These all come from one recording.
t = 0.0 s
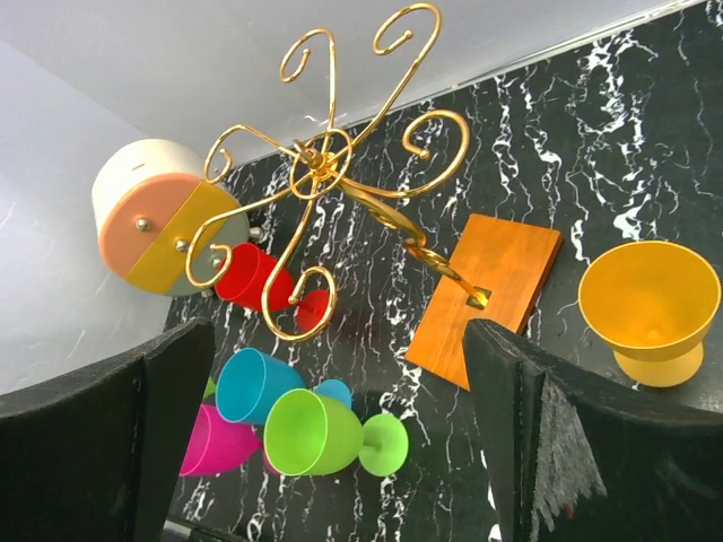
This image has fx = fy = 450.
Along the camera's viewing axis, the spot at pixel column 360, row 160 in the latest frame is 78 centimeters out.
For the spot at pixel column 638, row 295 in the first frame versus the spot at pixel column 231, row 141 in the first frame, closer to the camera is the spot at pixel column 638, row 295 in the first frame.
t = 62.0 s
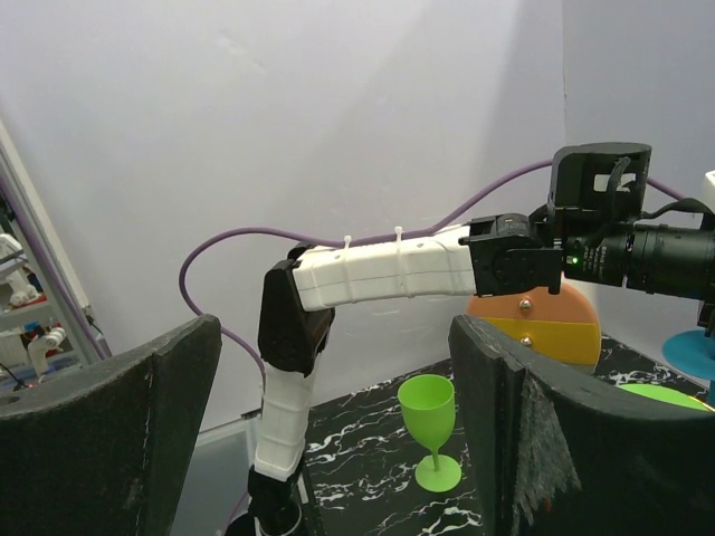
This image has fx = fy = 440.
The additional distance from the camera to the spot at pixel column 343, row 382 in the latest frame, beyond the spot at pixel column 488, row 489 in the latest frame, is 87 centimeters.
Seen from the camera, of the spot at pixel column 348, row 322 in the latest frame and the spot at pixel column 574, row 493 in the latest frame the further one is the spot at pixel column 348, row 322 in the latest frame.
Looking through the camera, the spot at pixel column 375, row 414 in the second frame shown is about 87 centimeters away.
